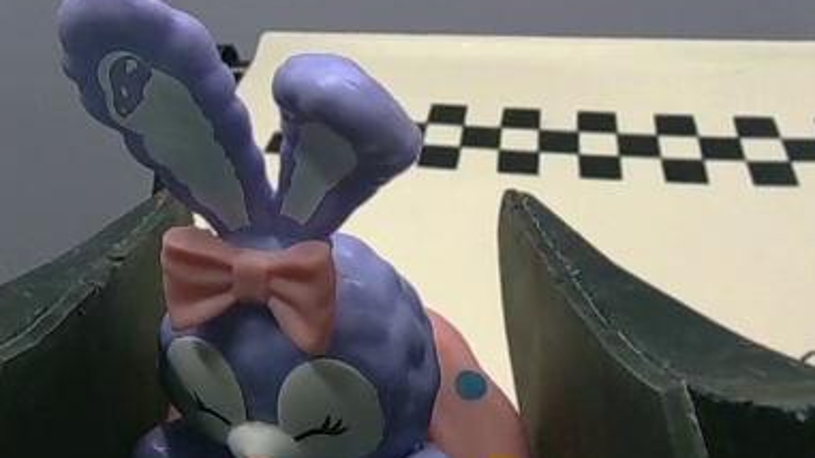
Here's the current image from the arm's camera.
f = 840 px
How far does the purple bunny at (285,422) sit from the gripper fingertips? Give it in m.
0.056m.
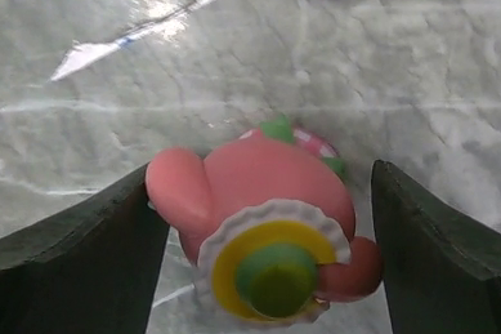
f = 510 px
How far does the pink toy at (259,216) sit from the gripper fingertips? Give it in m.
0.044m.
